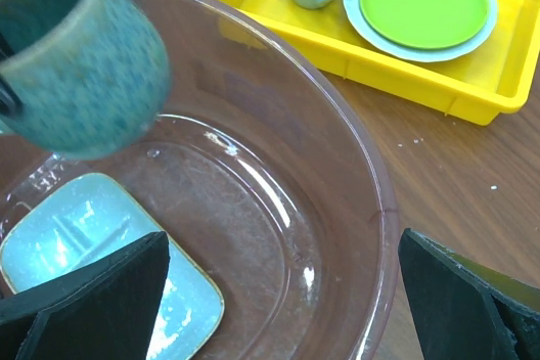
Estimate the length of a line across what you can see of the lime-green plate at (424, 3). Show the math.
Real size ≈ 15.0 cm
Opposite edges: (360, 3), (488, 3)
Size in the image = 488 - 360 = 128 px
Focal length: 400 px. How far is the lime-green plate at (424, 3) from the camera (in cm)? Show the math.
Depth = focal length × real size / size in the image = 400 × 15.0 / 128 = 46.9 cm
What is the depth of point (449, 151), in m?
0.447
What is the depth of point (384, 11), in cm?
47.9
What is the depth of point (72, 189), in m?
0.412
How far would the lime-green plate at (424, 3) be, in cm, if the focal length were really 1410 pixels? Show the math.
Depth = focal length × real size / size in the image = 1410 × 15.0 / 128 = 165.2 cm
